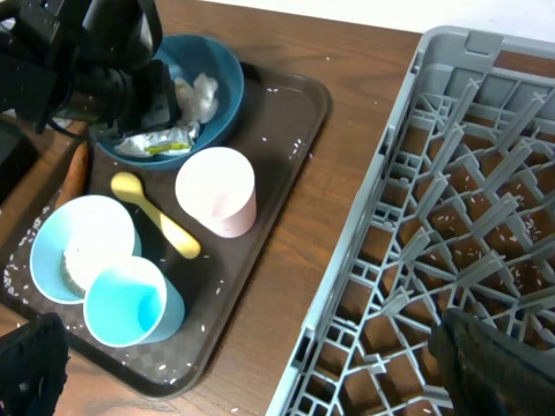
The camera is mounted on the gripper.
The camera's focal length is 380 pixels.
The brown serving tray seen at (x=158, y=368) lies ahead of the gripper tips, along the gripper axis, by 20.3 cm.
The planar move that aligns the end effector with the brown serving tray seen at (x=158, y=368) is 8.7 cm left and 23.4 cm down.
